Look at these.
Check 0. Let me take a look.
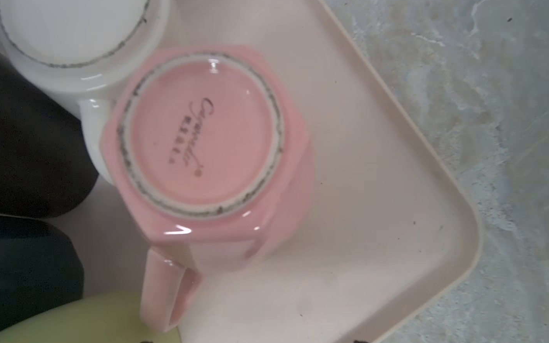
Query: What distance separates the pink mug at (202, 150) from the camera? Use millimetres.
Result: 74 mm.
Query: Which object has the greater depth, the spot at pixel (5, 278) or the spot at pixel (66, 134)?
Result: The spot at pixel (66, 134), I'd say.
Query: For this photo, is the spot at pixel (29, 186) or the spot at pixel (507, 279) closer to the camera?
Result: The spot at pixel (29, 186) is closer.
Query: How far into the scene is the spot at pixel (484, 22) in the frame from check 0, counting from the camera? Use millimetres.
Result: The depth is 234 mm.
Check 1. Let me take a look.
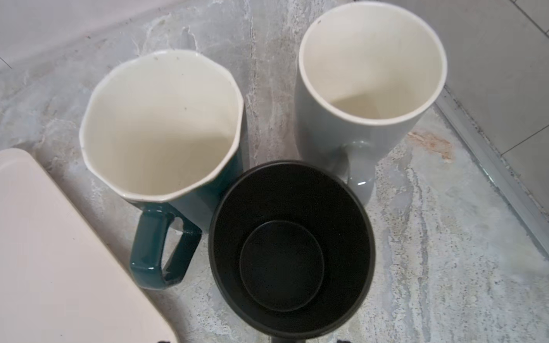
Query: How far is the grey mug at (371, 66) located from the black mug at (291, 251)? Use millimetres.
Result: Just about 138 mm.
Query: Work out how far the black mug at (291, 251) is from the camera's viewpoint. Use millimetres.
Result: Roughly 201 mm from the viewpoint.
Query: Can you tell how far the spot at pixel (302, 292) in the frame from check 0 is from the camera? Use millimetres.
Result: Roughly 168 mm from the viewpoint.
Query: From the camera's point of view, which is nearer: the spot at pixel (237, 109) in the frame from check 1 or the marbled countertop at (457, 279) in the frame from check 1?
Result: The closer one is the spot at pixel (237, 109) in the frame from check 1.
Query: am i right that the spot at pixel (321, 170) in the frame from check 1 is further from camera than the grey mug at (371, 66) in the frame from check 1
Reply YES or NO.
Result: NO
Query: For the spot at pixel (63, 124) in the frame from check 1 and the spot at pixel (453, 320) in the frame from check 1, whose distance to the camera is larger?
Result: That would be the spot at pixel (63, 124) in the frame from check 1.
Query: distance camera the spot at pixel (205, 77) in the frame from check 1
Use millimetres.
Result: Close to 147 mm.
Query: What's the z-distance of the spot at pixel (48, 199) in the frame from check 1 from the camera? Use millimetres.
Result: Roughly 225 mm from the viewpoint.
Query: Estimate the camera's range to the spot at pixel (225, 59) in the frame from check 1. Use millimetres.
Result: 300 mm or so.
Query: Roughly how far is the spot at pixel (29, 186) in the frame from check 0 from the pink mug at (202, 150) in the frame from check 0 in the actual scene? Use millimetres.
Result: Looks like 128 mm.
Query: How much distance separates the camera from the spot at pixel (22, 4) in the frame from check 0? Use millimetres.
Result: About 116 mm.
